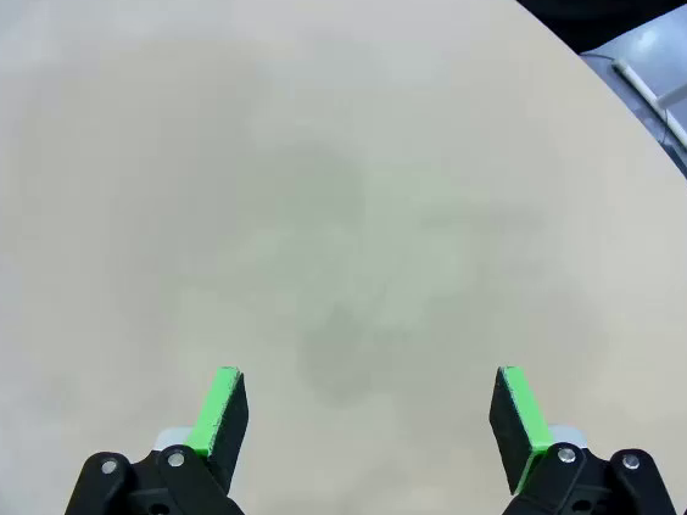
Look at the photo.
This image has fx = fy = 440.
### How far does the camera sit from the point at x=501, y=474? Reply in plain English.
The range from the camera to the point at x=501, y=474 is 26.0 centimeters.

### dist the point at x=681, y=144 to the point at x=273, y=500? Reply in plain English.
The straight-line distance between the point at x=681, y=144 and the point at x=273, y=500 is 200.2 centimeters.

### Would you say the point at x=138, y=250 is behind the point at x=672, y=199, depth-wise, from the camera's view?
No.

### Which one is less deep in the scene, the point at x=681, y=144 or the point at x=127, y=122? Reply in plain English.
Between the point at x=681, y=144 and the point at x=127, y=122, the one more in the foreground is the point at x=127, y=122.

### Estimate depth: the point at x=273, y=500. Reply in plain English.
The point at x=273, y=500 has a depth from the camera of 23.8 centimeters.

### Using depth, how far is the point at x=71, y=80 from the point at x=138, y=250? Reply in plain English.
The straight-line distance between the point at x=71, y=80 and the point at x=138, y=250 is 13.9 centimeters.

